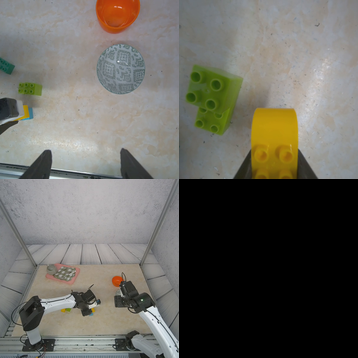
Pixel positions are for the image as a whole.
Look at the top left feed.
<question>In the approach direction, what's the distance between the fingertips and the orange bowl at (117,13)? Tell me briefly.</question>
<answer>28.8 centimeters along the approach axis.</answer>
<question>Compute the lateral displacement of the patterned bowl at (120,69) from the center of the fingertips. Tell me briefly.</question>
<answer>From here, 9.2 centimeters right.</answer>
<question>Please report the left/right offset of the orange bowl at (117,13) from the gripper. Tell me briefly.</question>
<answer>About 8.4 centimeters right.</answer>
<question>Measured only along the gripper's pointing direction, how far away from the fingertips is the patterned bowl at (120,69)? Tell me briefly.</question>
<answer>Something like 21.9 centimeters.</answer>
